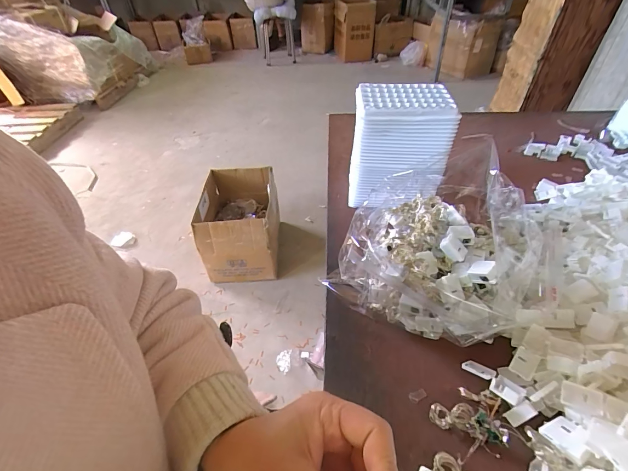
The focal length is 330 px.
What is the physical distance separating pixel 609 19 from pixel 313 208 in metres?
1.275

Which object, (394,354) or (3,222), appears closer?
(3,222)

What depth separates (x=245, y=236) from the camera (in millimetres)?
1164

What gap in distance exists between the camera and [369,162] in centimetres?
47.8

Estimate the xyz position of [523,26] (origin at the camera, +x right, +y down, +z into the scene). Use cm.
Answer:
(73.7, -73.7, 115.2)

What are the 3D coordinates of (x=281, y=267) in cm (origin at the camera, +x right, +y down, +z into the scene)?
(-14.9, 14.9, 152.0)

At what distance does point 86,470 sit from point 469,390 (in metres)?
0.307

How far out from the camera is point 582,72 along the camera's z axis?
1152mm

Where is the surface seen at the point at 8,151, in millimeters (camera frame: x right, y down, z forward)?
(-183, -50, 196)

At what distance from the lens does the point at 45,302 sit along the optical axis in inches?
7.44

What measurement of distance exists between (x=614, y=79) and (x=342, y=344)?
1291 mm

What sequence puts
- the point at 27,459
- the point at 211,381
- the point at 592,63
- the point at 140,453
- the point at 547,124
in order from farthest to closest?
1. the point at 592,63
2. the point at 547,124
3. the point at 211,381
4. the point at 140,453
5. the point at 27,459

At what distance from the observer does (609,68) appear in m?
1.039

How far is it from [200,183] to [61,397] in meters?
1.813

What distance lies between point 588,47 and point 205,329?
1.472 m

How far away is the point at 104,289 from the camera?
213 millimetres

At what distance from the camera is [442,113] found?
1.365ft

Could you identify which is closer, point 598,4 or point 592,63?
point 598,4

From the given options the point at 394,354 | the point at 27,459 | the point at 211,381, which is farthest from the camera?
the point at 394,354

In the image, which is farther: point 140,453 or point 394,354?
point 394,354

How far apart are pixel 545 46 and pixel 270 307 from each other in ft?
4.338

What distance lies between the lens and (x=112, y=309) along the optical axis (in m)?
0.215

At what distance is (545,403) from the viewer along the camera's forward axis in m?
0.300
